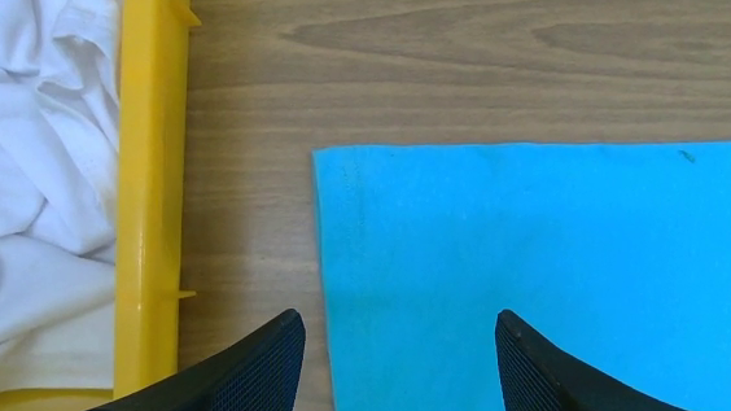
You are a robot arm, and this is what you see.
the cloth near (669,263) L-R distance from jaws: right by 0.130 m
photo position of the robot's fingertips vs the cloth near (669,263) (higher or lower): lower
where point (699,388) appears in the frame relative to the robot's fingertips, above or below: below
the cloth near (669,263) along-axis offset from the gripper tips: 0.076 m
